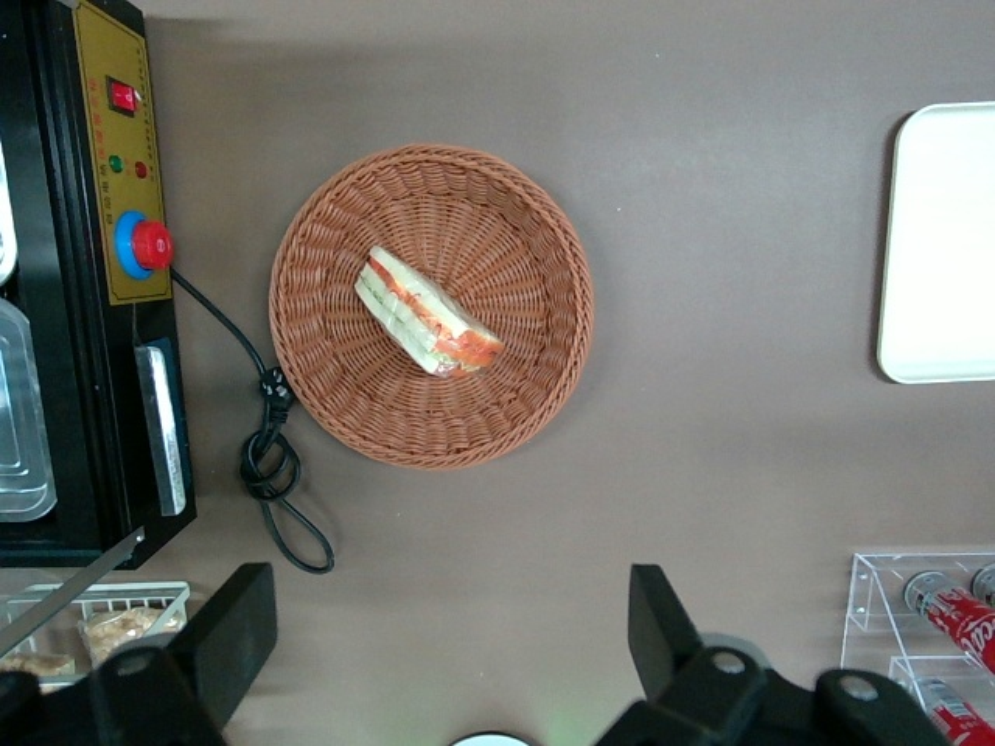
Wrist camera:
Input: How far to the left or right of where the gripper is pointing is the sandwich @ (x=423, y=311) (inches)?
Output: left 2.0 inches
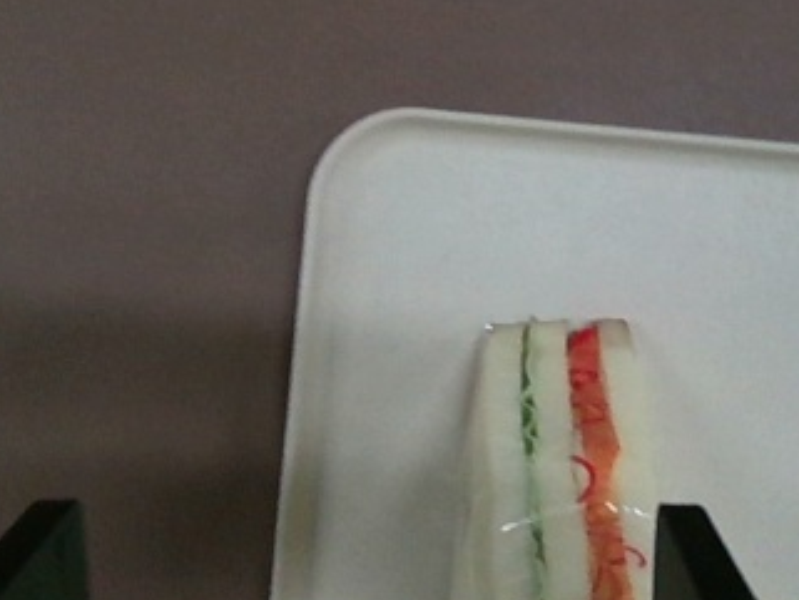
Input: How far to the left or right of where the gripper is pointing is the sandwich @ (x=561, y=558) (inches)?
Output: right 1.7 inches
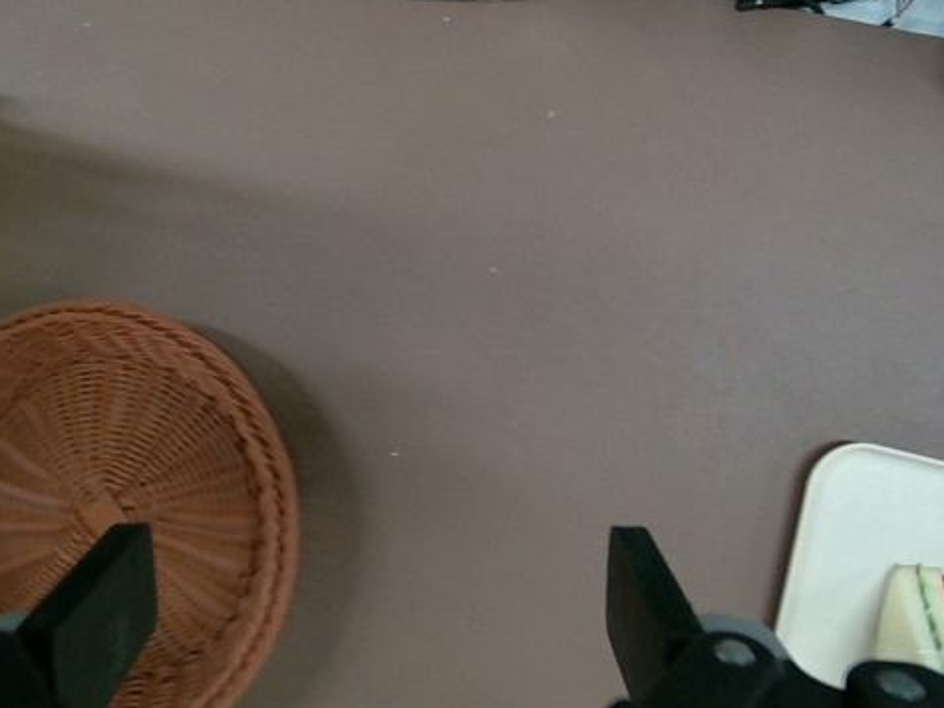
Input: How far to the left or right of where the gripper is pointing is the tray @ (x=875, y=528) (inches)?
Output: right 11.2 inches
